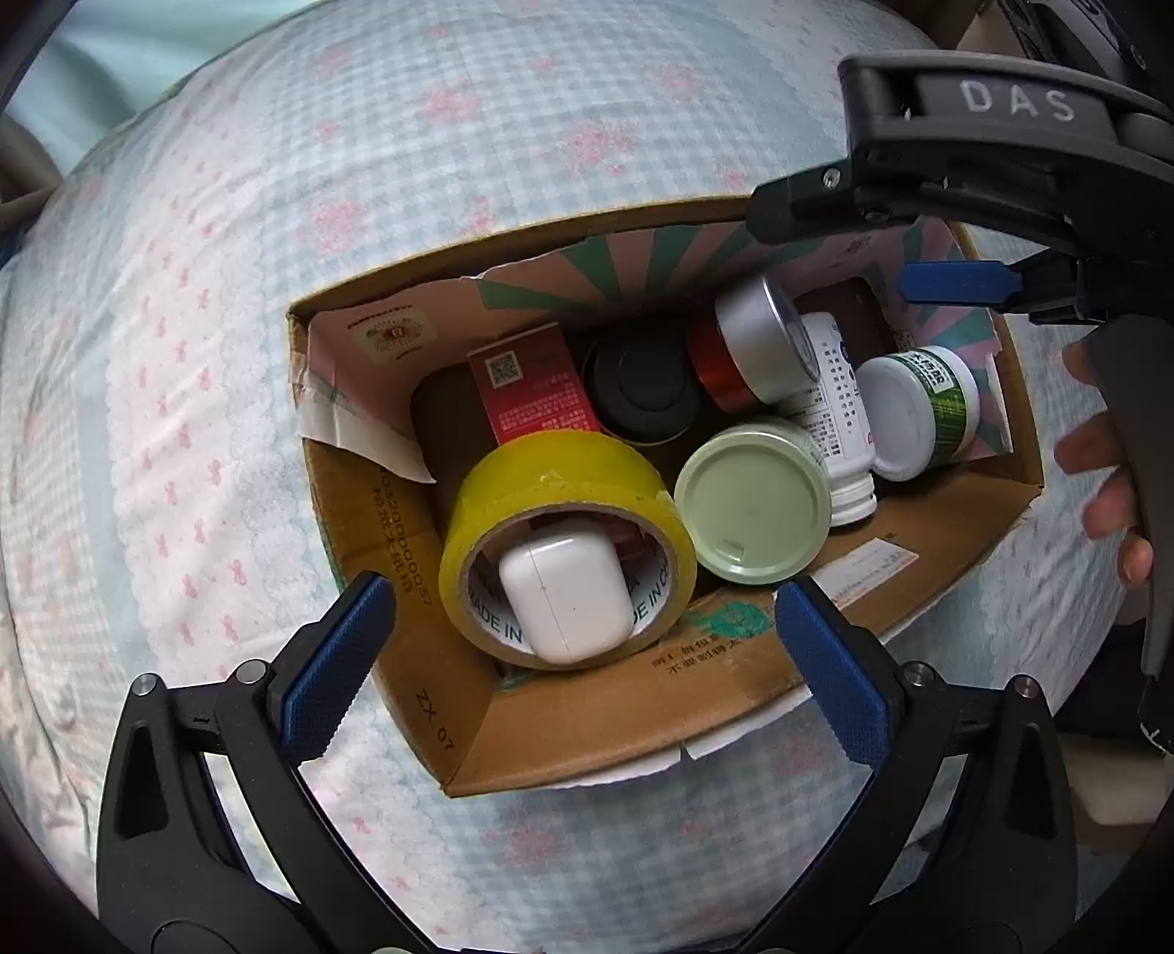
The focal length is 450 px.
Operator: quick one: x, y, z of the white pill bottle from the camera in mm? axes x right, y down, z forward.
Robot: 120, -18, 192
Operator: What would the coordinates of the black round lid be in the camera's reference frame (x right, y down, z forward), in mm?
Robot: 22, -24, 185
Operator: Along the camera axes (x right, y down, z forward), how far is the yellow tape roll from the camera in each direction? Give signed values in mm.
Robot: -6, 10, 142
